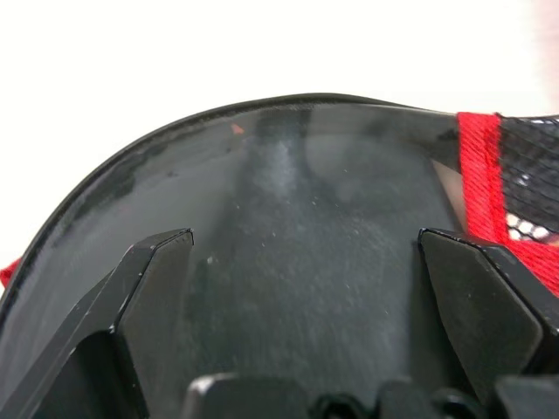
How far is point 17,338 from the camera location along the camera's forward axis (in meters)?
0.102

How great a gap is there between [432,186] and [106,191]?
113 mm

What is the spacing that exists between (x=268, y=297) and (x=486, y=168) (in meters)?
0.079

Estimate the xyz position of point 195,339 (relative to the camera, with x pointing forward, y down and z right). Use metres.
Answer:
(0.097, 0.036, -0.023)

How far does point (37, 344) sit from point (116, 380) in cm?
5.7

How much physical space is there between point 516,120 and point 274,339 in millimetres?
100

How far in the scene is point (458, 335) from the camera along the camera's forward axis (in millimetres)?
80

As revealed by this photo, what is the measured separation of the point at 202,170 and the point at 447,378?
0.099 meters

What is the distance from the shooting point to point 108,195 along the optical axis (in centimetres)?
12.3

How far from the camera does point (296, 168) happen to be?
123 mm

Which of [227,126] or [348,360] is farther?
[227,126]

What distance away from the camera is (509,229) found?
0.100 m

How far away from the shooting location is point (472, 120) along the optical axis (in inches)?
4.33

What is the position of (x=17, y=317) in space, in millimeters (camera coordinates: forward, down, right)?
(103, 32, -79)

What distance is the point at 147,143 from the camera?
5.05 inches

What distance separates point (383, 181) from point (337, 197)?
1.7 cm

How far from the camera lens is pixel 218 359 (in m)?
0.094

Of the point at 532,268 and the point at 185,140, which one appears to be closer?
the point at 532,268

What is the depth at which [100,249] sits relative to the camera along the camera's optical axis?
116 millimetres

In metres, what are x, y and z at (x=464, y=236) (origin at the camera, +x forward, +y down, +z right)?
(0.090, 0.007, 0.049)
